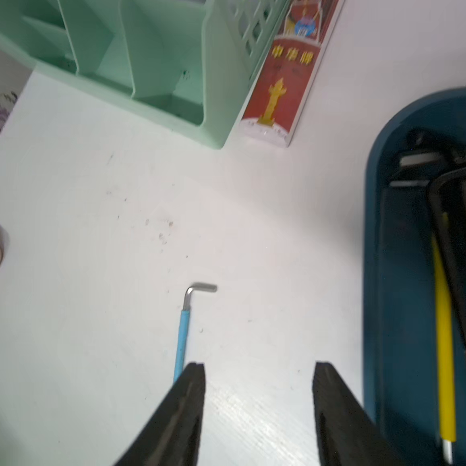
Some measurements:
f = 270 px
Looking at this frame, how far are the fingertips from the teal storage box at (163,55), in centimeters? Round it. 29 centimeters.
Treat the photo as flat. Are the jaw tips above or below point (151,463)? Above.
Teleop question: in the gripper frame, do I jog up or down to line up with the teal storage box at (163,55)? Up.
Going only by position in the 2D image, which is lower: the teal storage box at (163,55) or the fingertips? The fingertips.
